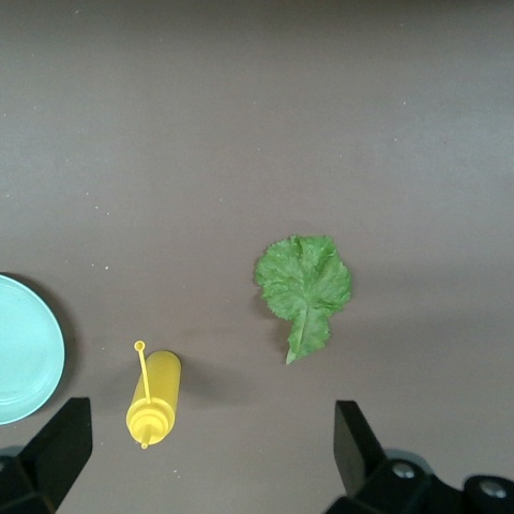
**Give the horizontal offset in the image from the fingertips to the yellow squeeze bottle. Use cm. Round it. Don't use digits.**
left eight centimetres

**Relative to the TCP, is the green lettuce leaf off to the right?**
yes

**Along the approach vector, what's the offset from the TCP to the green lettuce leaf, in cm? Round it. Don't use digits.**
thirty-seven centimetres

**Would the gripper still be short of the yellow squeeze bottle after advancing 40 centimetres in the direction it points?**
no

